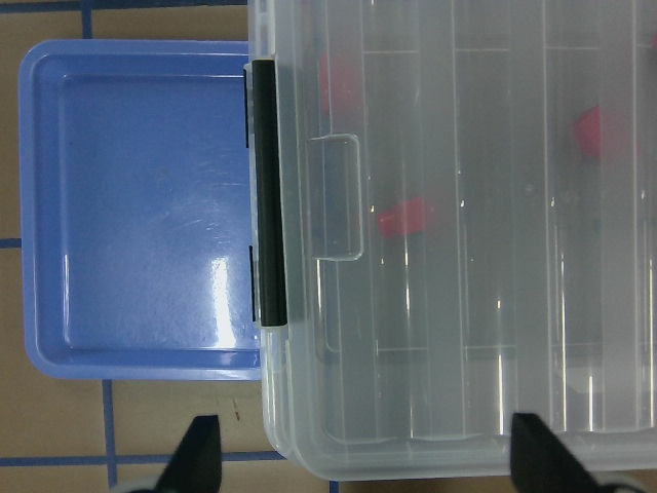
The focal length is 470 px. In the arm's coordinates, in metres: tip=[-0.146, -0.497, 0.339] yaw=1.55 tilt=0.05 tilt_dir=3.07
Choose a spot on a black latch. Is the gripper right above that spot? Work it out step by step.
Black latch: at (270, 195)
Spot straight below the gripper: (342, 285)
Error right in the image ≈ -0.052 m
Error up in the image ≈ 0.085 m
Image right, in the arm's axes = (cos(yaw), sin(yaw)) = (cos(1.55), sin(1.55)) = (0.021, 1.000)
Image up, in the arm's axes = (-sin(yaw), cos(yaw)) = (-1.000, 0.021)
Move = error right × image right + error up × image up = -0.052 × (0.021, 1.000) + 0.085 × (-1.000, 0.021) = (-0.086, -0.050) m
New position = tip + move = (-0.146, -0.497) + (-0.086, -0.050) = (-0.232, -0.547) m
Distance to move = √((-0.086)² + (-0.050)²) = 0.099 m
Lined up (within 0.02 m)? 0.099 ≥ 0.02, so no
